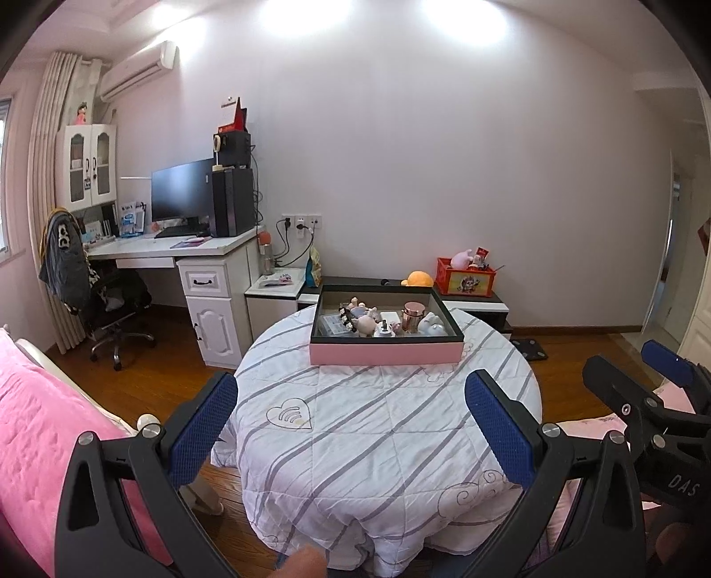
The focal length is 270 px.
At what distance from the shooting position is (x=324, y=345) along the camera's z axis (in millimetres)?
467

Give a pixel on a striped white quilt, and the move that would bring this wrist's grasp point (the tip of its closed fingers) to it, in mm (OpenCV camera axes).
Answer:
[378, 427], offset (42, 154, 219)

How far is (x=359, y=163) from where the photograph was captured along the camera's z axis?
1.48 metres

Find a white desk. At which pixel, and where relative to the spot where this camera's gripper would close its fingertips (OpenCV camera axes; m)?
(178, 254), offset (-0.863, -0.230, 1.056)

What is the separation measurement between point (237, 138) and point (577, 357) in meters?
2.69

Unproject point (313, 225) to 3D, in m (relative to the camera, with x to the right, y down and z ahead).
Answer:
(-0.219, -0.411, 1.637)

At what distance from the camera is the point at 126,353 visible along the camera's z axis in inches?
56.68

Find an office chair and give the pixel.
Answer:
(111, 303)

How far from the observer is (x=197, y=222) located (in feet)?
5.15

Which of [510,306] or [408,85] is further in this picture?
[510,306]

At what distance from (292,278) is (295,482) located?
1.38m

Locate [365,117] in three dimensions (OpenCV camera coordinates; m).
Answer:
(0.095, -1.025, 1.368)

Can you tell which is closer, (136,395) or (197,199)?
(136,395)

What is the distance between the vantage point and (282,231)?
5.435 feet

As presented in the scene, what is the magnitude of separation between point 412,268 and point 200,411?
1.70 meters

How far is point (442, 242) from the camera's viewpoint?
162.8 cm

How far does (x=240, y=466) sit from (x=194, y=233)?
1.47 meters

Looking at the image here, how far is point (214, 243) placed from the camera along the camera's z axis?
1.24 m

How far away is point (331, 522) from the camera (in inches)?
10.07

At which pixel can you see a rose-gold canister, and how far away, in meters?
(413, 315), 0.562 meters
